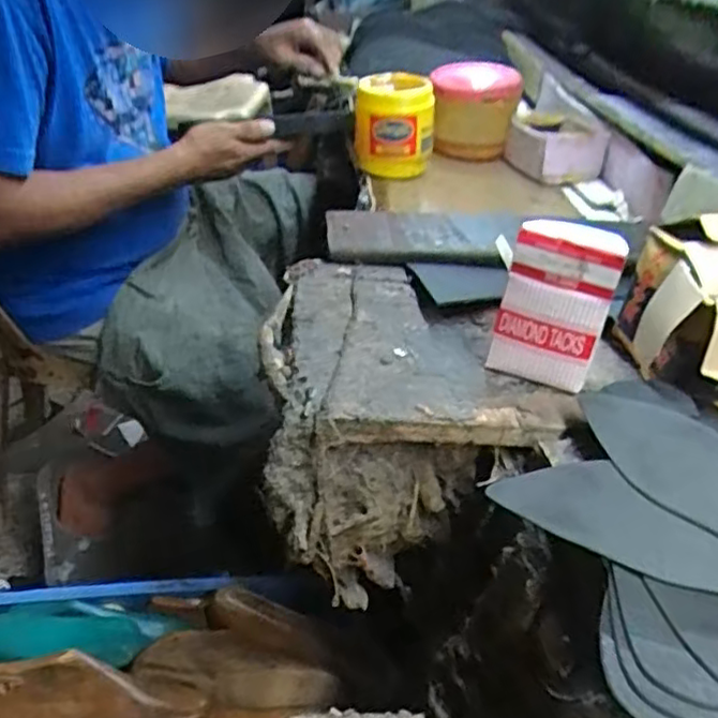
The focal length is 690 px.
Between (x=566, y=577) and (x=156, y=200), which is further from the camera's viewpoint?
(x=156, y=200)

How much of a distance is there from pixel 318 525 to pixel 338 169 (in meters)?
1.025

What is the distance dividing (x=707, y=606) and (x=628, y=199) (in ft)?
1.855

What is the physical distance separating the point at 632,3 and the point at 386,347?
999 mm

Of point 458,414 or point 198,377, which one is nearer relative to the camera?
point 458,414

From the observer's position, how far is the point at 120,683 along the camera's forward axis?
681 mm

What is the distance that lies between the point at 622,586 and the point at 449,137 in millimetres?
650

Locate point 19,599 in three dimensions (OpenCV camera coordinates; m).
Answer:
(-0.408, 0.289, 0.832)

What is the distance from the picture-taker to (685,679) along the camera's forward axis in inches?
12.64

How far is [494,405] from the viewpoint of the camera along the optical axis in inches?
19.63

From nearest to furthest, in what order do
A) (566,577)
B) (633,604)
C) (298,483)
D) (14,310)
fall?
(633,604) → (566,577) → (298,483) → (14,310)

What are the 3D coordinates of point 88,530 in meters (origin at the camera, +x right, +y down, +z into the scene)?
(-0.440, 0.279, 1.124)

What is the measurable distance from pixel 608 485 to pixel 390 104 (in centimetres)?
52.2

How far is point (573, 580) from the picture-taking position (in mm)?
411

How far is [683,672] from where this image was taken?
12.76 inches

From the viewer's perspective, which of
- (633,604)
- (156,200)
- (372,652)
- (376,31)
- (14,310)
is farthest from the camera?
(376,31)

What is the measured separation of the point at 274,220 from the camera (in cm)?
109.5

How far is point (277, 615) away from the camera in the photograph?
2.637 ft

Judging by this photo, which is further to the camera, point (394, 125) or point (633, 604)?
point (394, 125)

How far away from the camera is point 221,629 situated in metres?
0.796

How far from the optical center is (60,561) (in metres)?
1.072

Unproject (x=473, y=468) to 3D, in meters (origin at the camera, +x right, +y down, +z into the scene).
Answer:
(0.088, 0.084, 0.531)

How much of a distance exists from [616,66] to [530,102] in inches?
11.14
